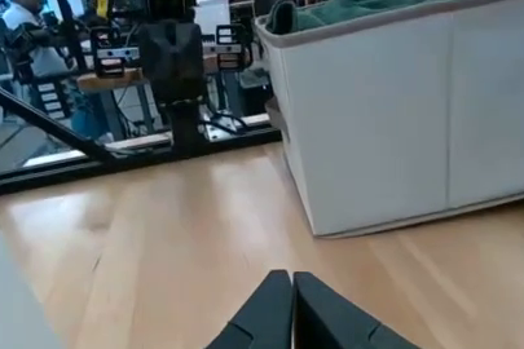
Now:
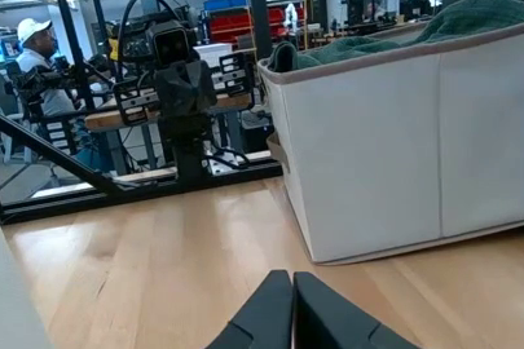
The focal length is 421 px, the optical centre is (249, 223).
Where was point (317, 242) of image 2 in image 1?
[318, 216]
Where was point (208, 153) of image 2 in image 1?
[205, 117]
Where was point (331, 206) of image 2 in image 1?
[333, 177]
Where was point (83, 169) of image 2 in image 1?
[74, 137]
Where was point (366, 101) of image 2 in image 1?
[372, 65]
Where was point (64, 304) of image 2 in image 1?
[59, 280]
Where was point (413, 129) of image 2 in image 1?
[421, 96]
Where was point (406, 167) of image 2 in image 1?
[413, 136]
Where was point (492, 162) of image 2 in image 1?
[503, 130]
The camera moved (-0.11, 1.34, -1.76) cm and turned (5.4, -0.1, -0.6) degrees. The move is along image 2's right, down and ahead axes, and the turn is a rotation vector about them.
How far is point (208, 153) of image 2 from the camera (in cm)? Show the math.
Same point in image 1: (205, 117)
Lens distortion: small
Without the rotation = (205, 117) rotated by (-5.4, 0.1, 0.6) degrees = (207, 158)
Shift in y = 158 - 153 = 5 px, too small to triangulate
Depth by eye ≈ 82.2 cm
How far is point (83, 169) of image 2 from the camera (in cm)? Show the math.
Same point in image 1: (74, 137)
Lens distortion: small
Without the rotation = (74, 137) rotated by (-5.4, 0.1, 0.6) degrees = (78, 176)
Shift in y = 176 - 169 = 7 px, too small to triangulate
Depth by eye ≈ 75.9 cm
